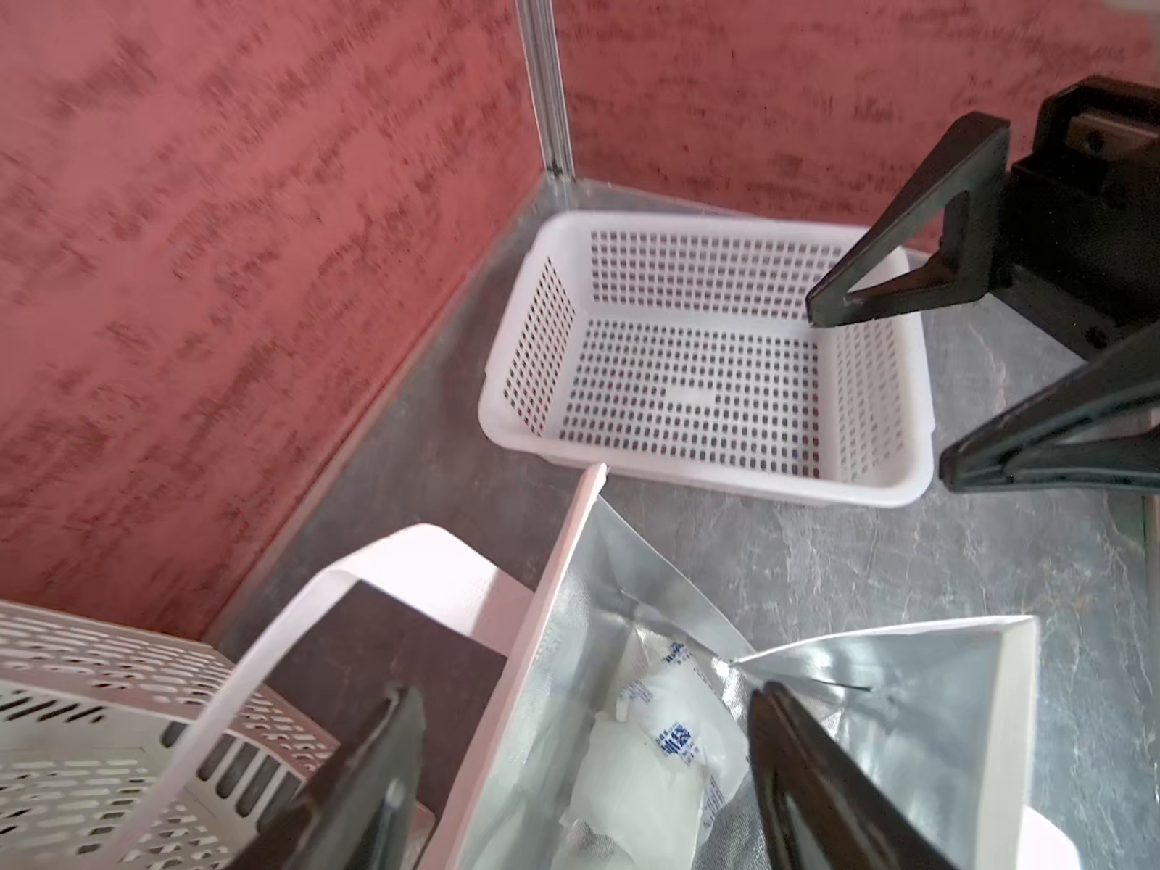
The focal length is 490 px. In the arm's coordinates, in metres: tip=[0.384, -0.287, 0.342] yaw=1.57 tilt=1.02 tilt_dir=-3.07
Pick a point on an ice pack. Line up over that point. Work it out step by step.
Ice pack: at (649, 761)
Where the gripper would land: (635, 735)
Offset right in the image ≈ 0.009 m
Offset up in the image ≈ -0.015 m
Image right, in the arm's axes = (cos(yaw), sin(yaw)) = (cos(1.57), sin(1.57)) = (0.001, 1.000)
Image up, in the arm's axes = (-sin(yaw), cos(yaw)) = (-1.000, 0.001)
Move = offset right · image right + offset up · image up = 0.009 · (0.001, 1.000) + (-0.015) · (-1.000, 0.001) = (0.015, 0.009) m
Target = tip + move = (0.384, -0.287) + (0.015, 0.009) = (0.399, -0.278) m
Length of the move = √(0.015² + 0.009²) = 0.017 m
Already lined up (within 0.02 m)? 0.017 < 0.02, so yes
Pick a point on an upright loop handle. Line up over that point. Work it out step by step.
Upright loop handle: at (423, 557)
Where the gripper would land: (635, 735)
Offset right in the image ≈ -0.056 m
Offset up in the image ≈ 0.042 m
Image right, in the arm's axes = (cos(yaw), sin(yaw)) = (cos(1.57), sin(1.57)) = (0.001, 1.000)
Image up, in the arm's axes = (-sin(yaw), cos(yaw)) = (-1.000, 0.001)
Move = offset right · image right + offset up · image up = -0.056 · (0.001, 1.000) + 0.042 · (-1.000, 0.001) = (-0.042, -0.056) m
Target = tip + move = (0.384, -0.287) + (-0.042, -0.056) = (0.342, -0.343) m
Length of the move = √((-0.042)² + (-0.056)²) = 0.070 m
Already lined up (within 0.02 m)? 0.070 ≥ 0.02, so no
